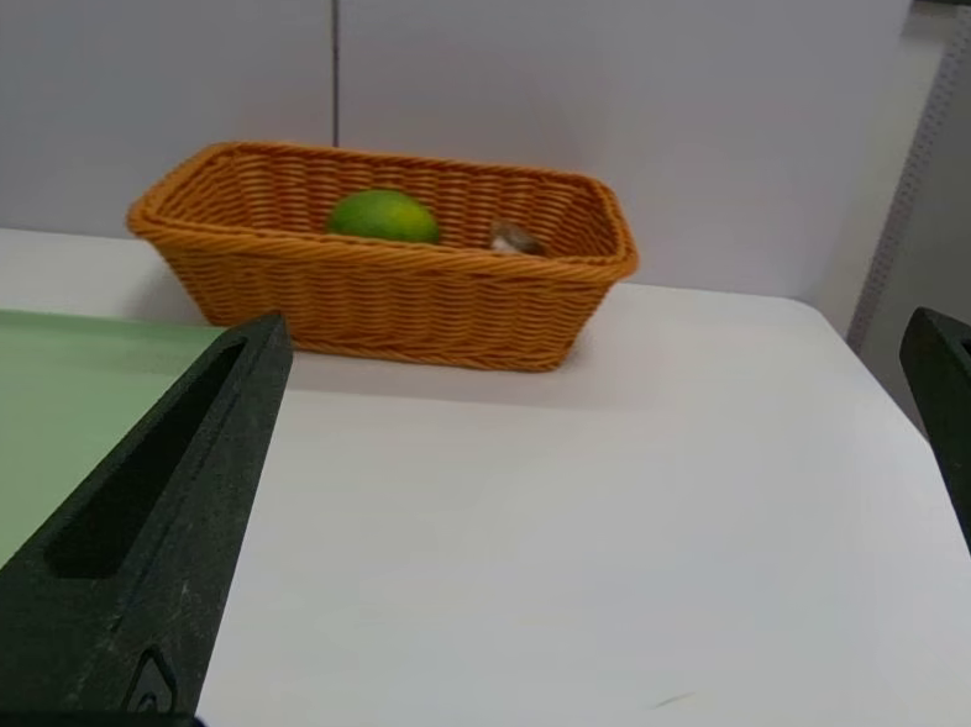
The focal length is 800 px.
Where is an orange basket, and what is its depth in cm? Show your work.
Pixel: (460, 304)
Edge pixels: (132, 230), (619, 280)
Apparent size = √((619 − 132)² + (280 − 230)²) = 490 px
True size ≈ 26.2 cm
Distance from the camera = focal length × true size / apparent size = 800 × 26.2 / 490 = 42.8 cm
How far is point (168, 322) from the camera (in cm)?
50.9
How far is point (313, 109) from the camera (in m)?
0.584
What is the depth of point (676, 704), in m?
0.298
